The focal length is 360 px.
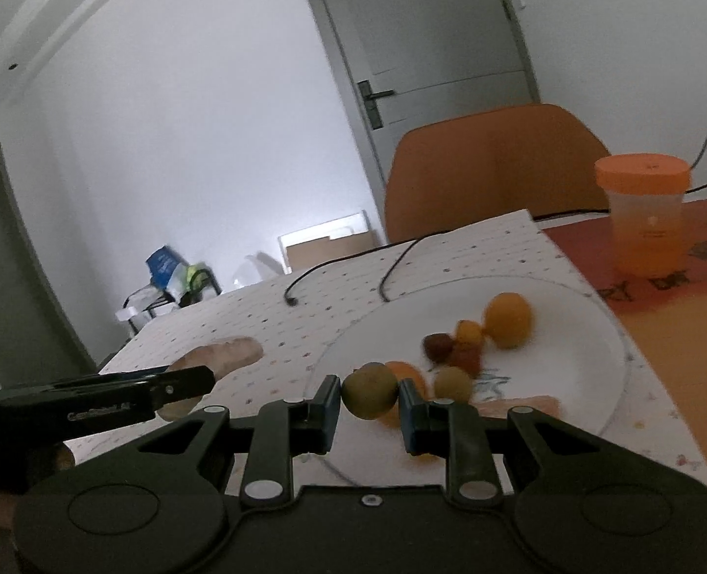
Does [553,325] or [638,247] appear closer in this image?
[553,325]

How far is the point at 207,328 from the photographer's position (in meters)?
0.499

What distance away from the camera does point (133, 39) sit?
1.426m

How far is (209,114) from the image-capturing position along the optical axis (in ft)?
5.243

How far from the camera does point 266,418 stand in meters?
0.086

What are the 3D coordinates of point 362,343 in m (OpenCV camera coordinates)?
(0.006, 0.043, 0.279)

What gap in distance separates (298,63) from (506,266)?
153.7 cm

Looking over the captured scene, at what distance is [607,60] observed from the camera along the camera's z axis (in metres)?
0.712

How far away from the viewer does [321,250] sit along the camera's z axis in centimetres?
175.3

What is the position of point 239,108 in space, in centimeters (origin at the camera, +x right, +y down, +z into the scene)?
(-56.2, -87.1, 157.4)

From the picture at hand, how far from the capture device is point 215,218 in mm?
1836

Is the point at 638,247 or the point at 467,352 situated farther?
the point at 638,247

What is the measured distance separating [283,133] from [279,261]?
0.656 metres

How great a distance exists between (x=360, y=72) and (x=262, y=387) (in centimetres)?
152.7

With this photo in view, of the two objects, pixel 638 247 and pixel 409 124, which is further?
pixel 409 124

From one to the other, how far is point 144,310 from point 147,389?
7.419ft

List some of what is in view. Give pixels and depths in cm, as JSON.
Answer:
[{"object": "small green round fruit", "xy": [369, 390], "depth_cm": 13.0}, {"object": "plate", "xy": [582, 366], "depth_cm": 18.9}]

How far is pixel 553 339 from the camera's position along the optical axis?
22.4cm
